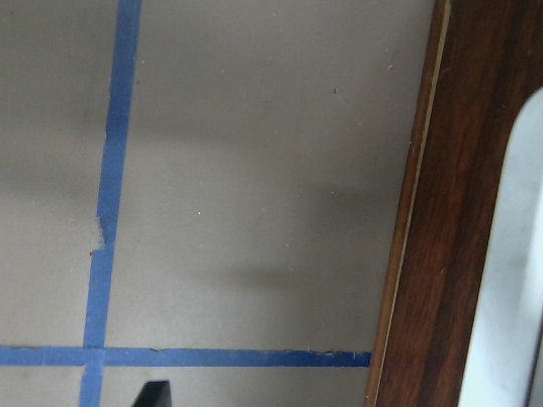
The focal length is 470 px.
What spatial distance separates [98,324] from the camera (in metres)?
0.234

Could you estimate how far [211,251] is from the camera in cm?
24.7

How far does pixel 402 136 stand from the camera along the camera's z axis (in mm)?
273

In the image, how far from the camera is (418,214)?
259 millimetres

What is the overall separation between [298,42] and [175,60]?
2.56 inches

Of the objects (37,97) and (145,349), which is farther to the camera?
(145,349)

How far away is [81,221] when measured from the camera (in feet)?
0.739

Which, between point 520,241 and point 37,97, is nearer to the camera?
point 520,241

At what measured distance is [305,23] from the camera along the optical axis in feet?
0.808

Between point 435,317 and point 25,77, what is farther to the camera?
point 435,317

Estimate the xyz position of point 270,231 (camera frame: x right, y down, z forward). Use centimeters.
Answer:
(-0.1, 1.6, 25.5)

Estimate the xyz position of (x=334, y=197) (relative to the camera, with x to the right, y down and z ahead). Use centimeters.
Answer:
(3.5, -0.3, 26.4)

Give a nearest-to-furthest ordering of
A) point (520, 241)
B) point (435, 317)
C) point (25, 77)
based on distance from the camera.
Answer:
point (520, 241) < point (25, 77) < point (435, 317)

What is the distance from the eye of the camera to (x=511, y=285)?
0.139 metres

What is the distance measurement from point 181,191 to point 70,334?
89 mm

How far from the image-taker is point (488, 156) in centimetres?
21.5

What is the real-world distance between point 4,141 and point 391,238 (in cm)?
20.9

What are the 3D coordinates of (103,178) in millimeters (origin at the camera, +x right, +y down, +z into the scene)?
(-80, -12, 226)

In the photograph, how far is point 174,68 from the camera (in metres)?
0.229

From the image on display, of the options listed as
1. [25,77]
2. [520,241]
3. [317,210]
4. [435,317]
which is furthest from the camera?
[317,210]

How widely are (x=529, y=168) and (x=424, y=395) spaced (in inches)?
5.68

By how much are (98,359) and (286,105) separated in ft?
0.532

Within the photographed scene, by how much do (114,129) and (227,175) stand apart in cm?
5.9
